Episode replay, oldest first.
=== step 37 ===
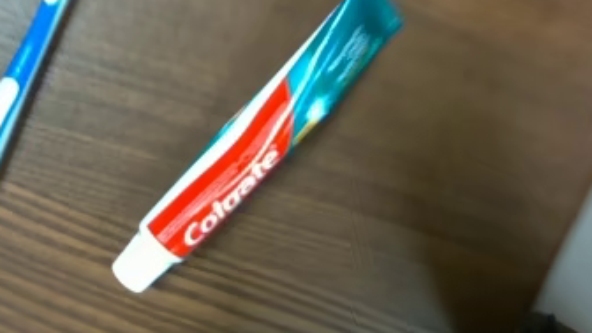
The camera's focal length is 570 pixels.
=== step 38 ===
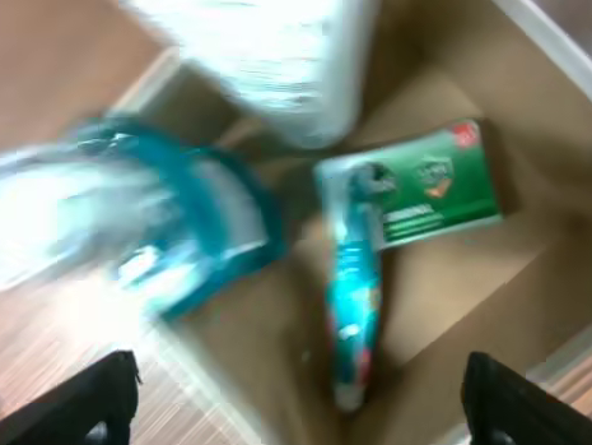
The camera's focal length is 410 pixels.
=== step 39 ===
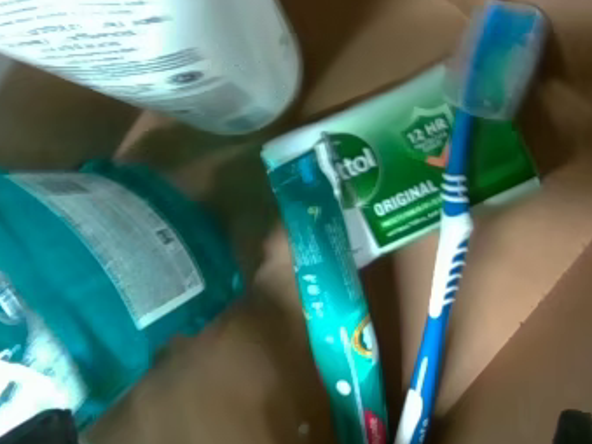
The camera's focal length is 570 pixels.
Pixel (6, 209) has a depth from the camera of 13.6 cm.
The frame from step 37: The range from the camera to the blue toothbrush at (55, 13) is 19.3 cm.
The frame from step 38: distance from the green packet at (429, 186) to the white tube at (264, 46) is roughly 13.6 cm
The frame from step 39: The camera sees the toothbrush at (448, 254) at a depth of 19.7 cm.
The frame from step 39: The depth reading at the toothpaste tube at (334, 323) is 19.9 cm.
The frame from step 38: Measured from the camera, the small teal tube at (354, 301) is 21.7 cm away.
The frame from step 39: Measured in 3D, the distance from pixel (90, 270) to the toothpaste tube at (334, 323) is 9.0 cm.
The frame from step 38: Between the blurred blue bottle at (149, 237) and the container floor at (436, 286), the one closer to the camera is the blurred blue bottle.
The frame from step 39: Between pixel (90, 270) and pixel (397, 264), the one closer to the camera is pixel (90, 270).
